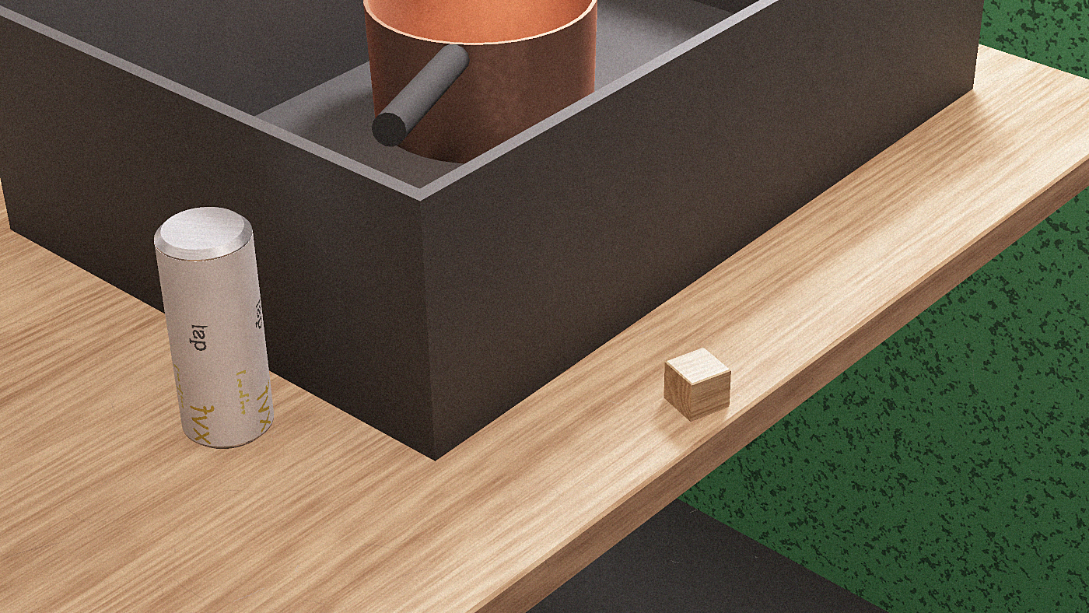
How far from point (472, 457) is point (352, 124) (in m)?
0.414

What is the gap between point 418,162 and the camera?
4.395 feet

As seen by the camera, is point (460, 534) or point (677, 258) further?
point (677, 258)

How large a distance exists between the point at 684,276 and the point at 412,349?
0.242 meters

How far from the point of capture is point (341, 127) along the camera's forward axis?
138.5 cm

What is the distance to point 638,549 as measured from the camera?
2.096 m

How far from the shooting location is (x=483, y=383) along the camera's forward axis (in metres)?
1.064

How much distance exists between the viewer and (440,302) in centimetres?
100.5

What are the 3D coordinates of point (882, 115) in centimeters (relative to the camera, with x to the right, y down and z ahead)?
(24.1, -13.6, 132.9)

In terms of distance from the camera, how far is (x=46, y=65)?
3.770 ft

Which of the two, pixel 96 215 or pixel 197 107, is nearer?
pixel 197 107

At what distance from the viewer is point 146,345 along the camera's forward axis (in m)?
1.155

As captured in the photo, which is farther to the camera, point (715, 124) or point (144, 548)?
point (715, 124)

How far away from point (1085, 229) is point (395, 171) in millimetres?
651

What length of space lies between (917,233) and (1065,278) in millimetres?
461

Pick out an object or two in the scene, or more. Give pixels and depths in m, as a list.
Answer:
- pot [474, 72]: 1.294 m
- block [697, 384]: 1.068 m

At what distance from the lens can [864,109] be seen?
1305 mm

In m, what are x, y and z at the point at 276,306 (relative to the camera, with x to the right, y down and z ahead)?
(-0.157, 0.000, 1.094)
